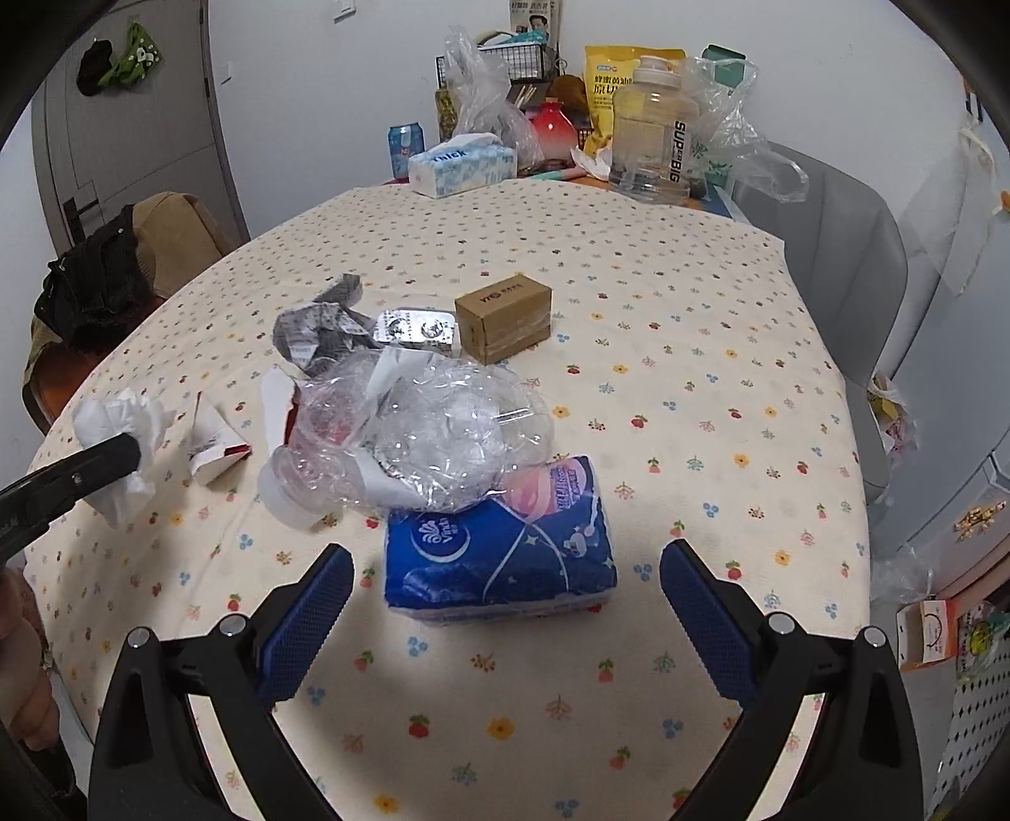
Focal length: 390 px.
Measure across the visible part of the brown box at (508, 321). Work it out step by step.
Real size ≈ 3.9 cm
Opposite edges: (493, 283), (519, 350)
Size in the image = √((519 − 493)² + (350 − 283)²) = 72 px
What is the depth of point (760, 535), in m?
0.132
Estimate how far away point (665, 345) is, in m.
0.215
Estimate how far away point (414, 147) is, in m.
0.551
